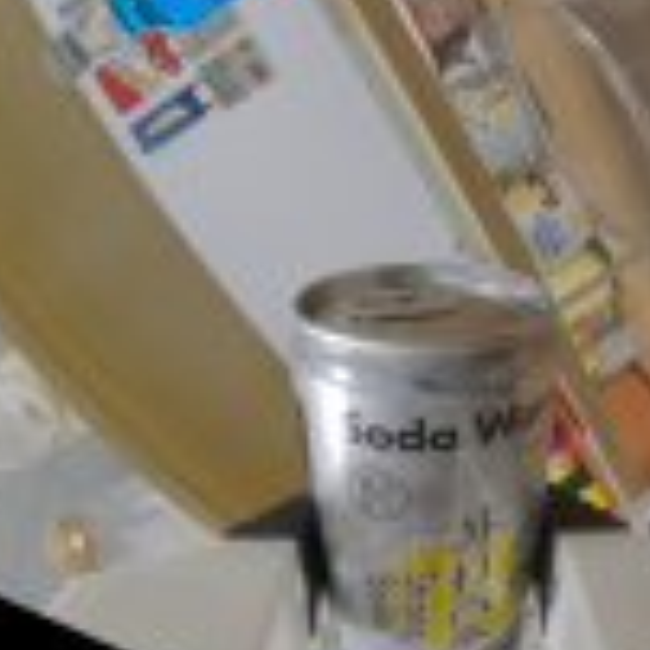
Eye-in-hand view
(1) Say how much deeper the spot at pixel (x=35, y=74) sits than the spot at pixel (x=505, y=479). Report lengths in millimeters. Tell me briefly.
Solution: The spot at pixel (x=35, y=74) is farther by 176 mm.
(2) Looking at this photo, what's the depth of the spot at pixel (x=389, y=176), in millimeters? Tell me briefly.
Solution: Close to 2022 mm.
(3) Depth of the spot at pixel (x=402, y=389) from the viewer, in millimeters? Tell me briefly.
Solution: About 85 mm.
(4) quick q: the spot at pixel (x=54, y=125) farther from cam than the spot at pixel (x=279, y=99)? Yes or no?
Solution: no
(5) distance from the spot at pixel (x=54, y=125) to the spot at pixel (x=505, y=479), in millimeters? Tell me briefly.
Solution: The distance is about 286 mm.
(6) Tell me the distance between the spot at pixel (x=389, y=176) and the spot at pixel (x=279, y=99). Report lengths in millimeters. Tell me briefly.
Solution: approx 498 mm
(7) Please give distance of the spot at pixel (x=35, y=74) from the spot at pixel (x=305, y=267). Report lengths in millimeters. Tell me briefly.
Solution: Just about 1936 mm.
